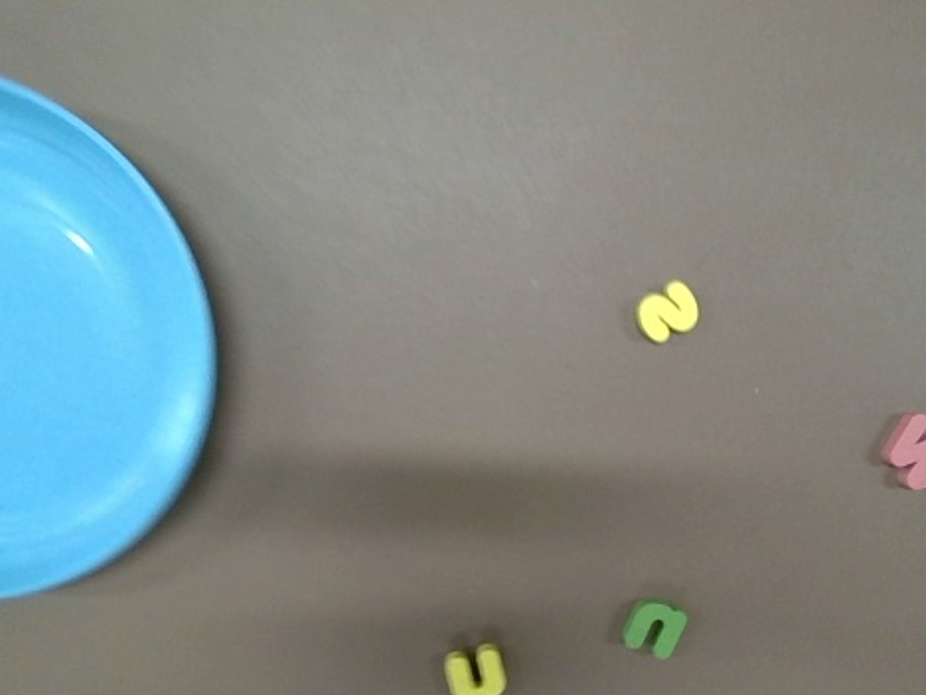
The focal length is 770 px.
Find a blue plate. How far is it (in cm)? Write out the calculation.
Position in the image: (34, 348)
Edges: (33, 93), (33, 589)
Size in the image = 589 − 93 = 496 px
Real size ≈ 18.4 cm
Depth = focal length × real size / size in the image = 770 × 18.4 / 496 = 28.6 cm
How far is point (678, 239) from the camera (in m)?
0.321
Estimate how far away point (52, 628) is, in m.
0.324
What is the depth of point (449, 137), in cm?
30.7
